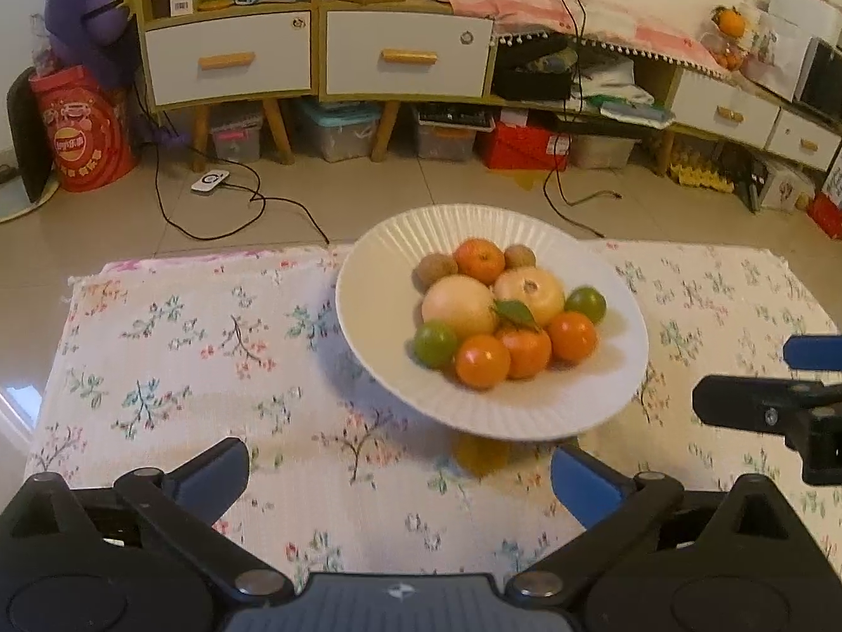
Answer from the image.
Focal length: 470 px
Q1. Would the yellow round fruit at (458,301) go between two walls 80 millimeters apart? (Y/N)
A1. Y

